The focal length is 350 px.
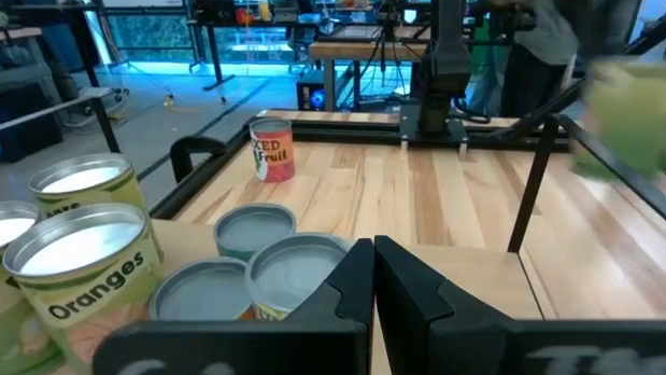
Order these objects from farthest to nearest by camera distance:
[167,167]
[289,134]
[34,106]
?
[34,106]
[167,167]
[289,134]

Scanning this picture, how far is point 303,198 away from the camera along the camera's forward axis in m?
0.509

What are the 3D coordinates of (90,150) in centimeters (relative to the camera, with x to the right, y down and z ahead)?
(-191.6, -29.4, 276.8)

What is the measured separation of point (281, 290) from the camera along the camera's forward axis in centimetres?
18.7

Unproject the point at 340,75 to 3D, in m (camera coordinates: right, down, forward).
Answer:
(0.057, -0.841, 2.639)

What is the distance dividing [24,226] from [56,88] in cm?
366.2

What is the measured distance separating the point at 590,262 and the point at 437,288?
16.10 inches

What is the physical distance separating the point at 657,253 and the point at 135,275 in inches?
20.41

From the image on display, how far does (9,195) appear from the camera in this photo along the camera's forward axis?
218.7 centimetres

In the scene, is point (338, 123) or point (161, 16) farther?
point (161, 16)

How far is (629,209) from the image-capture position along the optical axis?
1.518 feet

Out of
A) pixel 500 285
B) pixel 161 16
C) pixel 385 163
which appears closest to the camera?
pixel 500 285

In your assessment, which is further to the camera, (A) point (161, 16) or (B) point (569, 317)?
(A) point (161, 16)

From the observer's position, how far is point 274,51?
163.77 inches

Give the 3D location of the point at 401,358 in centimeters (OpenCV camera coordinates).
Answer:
(1.5, 3.7, 7.5)

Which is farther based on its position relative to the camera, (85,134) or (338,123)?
(85,134)

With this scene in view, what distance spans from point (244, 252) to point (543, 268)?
31.8 centimetres

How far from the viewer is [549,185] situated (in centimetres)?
52.7

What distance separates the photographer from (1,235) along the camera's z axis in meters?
0.208

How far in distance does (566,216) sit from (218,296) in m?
0.450

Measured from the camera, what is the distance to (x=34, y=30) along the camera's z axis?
9.172 ft

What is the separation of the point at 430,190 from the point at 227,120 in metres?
2.867

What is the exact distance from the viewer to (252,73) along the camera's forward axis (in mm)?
4346
